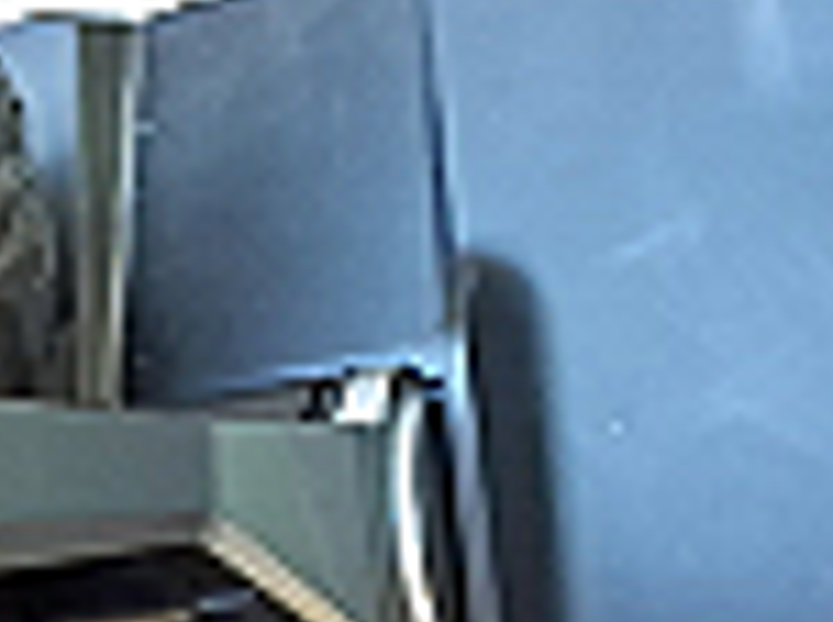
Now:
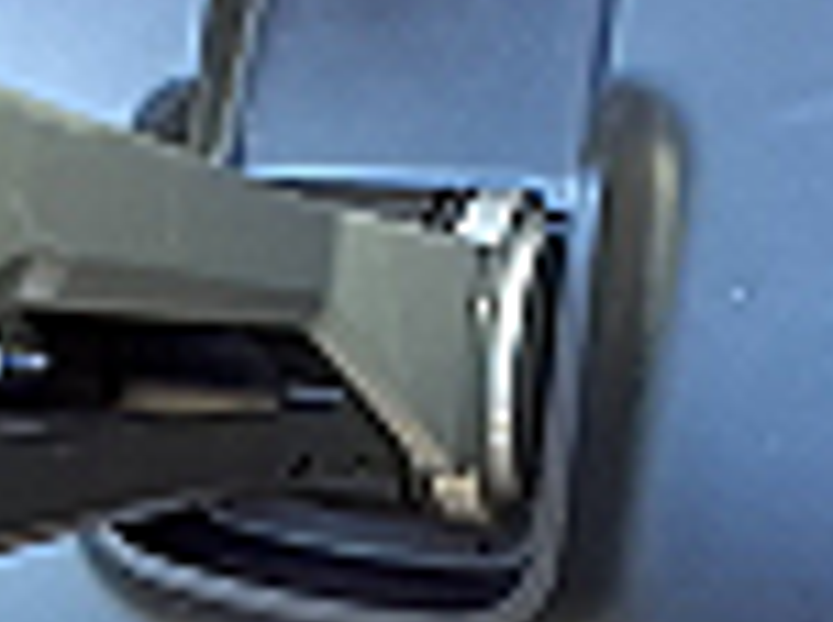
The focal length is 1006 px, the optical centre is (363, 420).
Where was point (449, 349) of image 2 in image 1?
[350, 531]
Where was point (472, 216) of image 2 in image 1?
[350, 401]
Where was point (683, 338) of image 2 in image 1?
[577, 475]
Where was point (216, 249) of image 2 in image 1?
[95, 492]
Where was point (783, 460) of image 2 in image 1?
[698, 572]
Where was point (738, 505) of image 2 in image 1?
out of view
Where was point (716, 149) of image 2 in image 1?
[565, 298]
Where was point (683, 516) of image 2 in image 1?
out of view
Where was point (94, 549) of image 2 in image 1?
out of view
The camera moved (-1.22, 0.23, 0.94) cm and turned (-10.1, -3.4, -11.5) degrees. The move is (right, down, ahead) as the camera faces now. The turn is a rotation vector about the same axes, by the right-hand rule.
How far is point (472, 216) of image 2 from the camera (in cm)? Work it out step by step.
Same point in image 1: (350, 401)
Lens distortion: small
Corrected for the turn = (350, 401) rotated by (10.1, 3.4, 11.5) degrees = (432, 226)
Parallax in x = 432 - 472 = -40 px
Pixels from centre = 432 - 363 = 69 px
Depth = (focal length * move right - pixels from centre * move ahead) / parallax = (1006 * (-1.22) - 69 * 0.94) / (-40) = (-1227.32 - 64.86) / (-40) = -1292.18 / (-40) = 32.3 cm
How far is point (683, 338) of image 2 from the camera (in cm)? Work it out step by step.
Same point in image 1: (577, 475)
Lens distortion: small
Corrected for the turn = (577, 475) rotated by (10.1, 3.4, 11.5) degrees = (643, 346)
Parallax in x = 643 - 683 = -40 px
Pixels from centre = 643 - 363 = 280 px
Depth = (focal length * move right - pixels from centre * move ahead) / parallax = (1006 * (-1.22) - 280 * 0.94) / (-40) = (-1227.32 - 263.2) / (-40) = -1490.52 / (-40) = 37.3 cm
